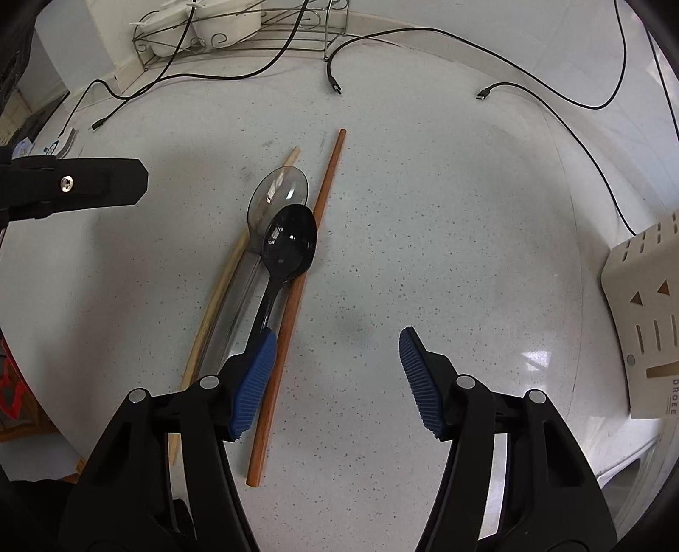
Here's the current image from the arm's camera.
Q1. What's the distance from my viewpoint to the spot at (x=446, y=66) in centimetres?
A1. Maybe 23.8cm.

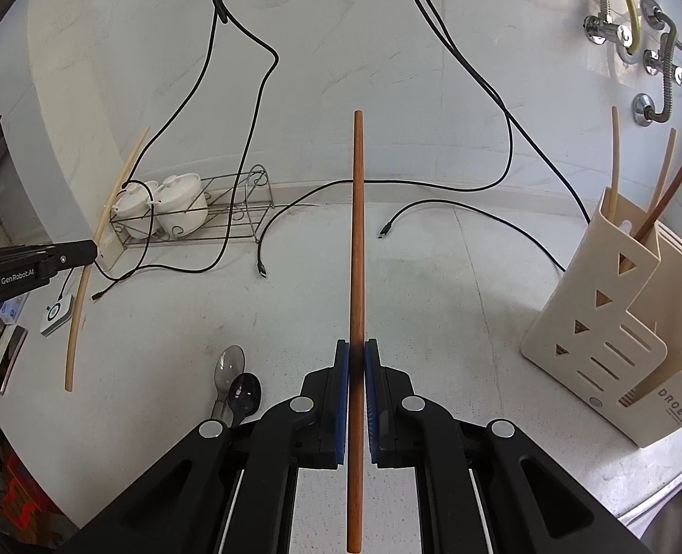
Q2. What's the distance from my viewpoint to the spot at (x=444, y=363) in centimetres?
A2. Maybe 25.7cm.

